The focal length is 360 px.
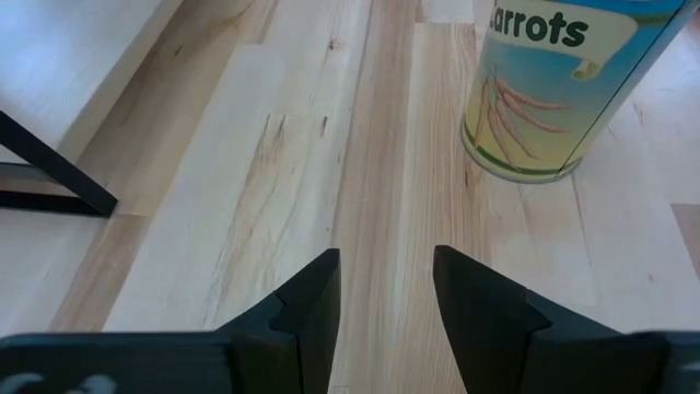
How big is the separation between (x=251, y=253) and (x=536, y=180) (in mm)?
150

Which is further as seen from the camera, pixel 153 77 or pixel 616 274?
pixel 153 77

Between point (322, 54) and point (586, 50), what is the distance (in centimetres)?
17.6

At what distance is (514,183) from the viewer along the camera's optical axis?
0.609 ft

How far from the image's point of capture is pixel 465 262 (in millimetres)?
92

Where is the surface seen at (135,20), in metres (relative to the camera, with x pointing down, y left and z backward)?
(-0.109, 0.132, -0.211)

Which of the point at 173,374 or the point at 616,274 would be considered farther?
the point at 616,274

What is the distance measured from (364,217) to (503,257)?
6.9cm

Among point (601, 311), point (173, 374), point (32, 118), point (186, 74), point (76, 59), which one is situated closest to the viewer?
point (173, 374)

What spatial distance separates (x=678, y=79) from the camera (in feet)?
0.705

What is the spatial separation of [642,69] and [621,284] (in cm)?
9.0

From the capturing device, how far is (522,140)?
164mm

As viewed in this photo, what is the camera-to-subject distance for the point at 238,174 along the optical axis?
20.3cm

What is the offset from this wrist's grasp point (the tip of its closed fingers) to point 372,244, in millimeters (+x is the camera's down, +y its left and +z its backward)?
(2, 1, -64)

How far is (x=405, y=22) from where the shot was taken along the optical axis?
265mm

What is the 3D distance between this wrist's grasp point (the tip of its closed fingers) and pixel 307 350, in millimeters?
50

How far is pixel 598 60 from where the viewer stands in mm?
124

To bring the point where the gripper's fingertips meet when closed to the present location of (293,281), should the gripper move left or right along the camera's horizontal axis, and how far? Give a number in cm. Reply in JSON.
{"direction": "left", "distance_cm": 2.4}

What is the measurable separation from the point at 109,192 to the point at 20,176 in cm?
4.1

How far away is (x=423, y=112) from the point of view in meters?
0.217

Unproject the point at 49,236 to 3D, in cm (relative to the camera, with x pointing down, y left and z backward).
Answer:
(2.0, 16.5, -19.1)

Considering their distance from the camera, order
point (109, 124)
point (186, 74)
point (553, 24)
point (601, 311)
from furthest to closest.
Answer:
1. point (186, 74)
2. point (109, 124)
3. point (601, 311)
4. point (553, 24)

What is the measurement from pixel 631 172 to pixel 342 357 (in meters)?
0.174

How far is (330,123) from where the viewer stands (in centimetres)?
21.8

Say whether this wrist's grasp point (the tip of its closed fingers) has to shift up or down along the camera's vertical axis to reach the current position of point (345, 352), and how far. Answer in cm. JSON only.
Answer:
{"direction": "down", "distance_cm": 4.5}

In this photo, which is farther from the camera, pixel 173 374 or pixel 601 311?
pixel 601 311

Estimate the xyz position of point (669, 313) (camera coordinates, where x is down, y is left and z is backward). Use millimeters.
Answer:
(47, -133, -147)
